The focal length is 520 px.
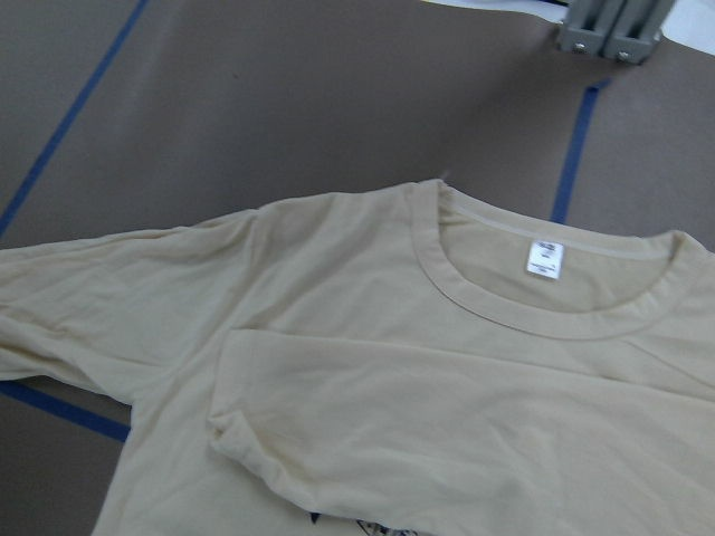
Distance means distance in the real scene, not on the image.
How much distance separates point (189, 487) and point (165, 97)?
30.2 centimetres

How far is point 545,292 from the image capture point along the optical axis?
1.121ft

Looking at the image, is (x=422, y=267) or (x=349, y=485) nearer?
(x=349, y=485)

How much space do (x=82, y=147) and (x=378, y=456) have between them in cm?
33.2

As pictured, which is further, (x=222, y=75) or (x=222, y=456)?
(x=222, y=75)

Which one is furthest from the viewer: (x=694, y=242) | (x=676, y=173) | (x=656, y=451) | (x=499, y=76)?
(x=499, y=76)

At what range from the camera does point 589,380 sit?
1.045 ft

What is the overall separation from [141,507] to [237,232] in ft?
0.612

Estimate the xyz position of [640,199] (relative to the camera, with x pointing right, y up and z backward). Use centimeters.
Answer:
(19.6, 4.7, -36.0)

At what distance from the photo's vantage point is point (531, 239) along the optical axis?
0.355 meters

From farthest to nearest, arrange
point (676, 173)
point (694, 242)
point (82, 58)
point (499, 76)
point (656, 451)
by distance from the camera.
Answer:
point (82, 58) → point (499, 76) → point (676, 173) → point (694, 242) → point (656, 451)

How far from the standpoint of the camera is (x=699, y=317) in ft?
1.072

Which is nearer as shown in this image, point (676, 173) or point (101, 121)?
point (676, 173)

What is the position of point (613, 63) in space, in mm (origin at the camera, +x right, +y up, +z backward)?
(198, 158, -401)

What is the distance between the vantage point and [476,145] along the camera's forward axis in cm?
38.6

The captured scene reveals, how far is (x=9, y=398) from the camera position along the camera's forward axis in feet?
1.143

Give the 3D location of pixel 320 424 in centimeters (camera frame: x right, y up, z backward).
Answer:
(-2.4, -9.9, -32.2)

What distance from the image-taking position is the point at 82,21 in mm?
467

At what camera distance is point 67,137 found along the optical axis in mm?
421

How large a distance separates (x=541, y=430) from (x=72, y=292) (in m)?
0.331

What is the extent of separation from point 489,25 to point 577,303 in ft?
0.795

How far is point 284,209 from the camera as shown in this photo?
37.6 cm

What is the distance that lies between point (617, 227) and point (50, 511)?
41.1 cm
